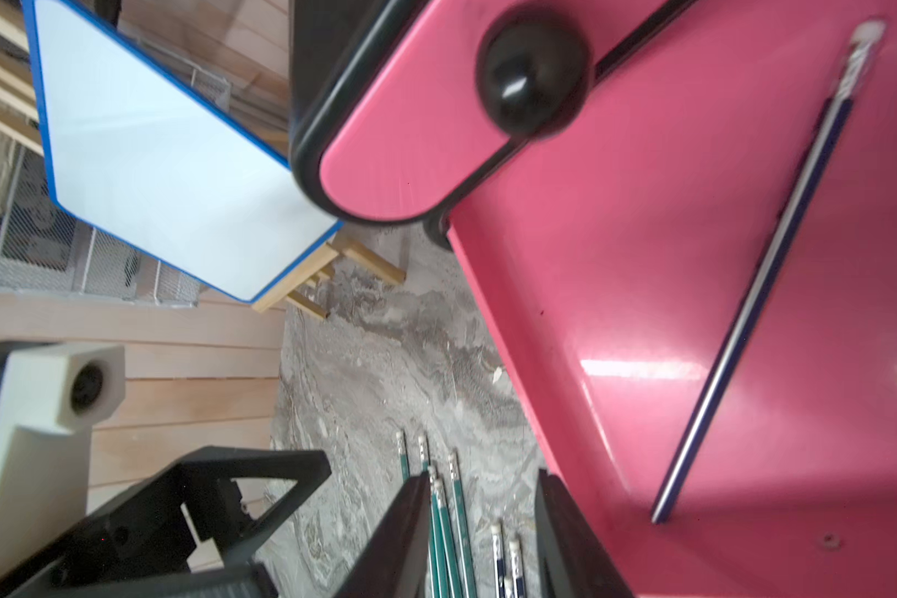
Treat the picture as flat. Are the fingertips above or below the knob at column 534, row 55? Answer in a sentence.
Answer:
In the picture, the fingertips are below the knob at column 534, row 55.
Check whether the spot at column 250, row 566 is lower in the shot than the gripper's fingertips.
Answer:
Yes.
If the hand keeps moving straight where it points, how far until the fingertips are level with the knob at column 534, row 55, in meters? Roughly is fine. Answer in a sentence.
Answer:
In the gripper's forward direction, the gap from the tips to the knob at column 534, row 55 measures 0.04 meters.
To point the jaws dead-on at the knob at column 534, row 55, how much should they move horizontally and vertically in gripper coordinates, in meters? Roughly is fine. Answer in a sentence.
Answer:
To center the knob at column 534, row 55 on the tool axis, the gripper moves 0.01 meters right and 0.09 meters up.
